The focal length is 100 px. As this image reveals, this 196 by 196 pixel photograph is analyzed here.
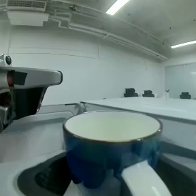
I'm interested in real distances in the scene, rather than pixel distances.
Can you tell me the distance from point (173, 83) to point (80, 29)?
4.95 meters

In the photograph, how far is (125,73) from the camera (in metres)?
3.90

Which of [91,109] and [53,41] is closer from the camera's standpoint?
[91,109]

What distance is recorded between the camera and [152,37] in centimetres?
402.8

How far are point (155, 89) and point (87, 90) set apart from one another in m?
3.70

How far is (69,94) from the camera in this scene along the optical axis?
3064 mm

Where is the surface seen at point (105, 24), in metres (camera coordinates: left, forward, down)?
(-0.210, 3.220, -2.652)

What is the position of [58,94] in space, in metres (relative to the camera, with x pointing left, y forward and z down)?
(1.141, 2.933, -0.092)

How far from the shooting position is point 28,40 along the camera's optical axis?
242.9 centimetres

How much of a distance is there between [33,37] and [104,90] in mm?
2756

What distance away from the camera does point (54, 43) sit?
2750 mm

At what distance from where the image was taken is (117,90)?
148.63 inches

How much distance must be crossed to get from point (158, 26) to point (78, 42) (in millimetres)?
3412

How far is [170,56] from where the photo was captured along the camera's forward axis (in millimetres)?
4500

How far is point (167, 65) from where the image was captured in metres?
4.74

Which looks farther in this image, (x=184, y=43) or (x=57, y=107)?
(x=184, y=43)

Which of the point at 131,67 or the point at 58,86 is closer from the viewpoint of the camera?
the point at 58,86
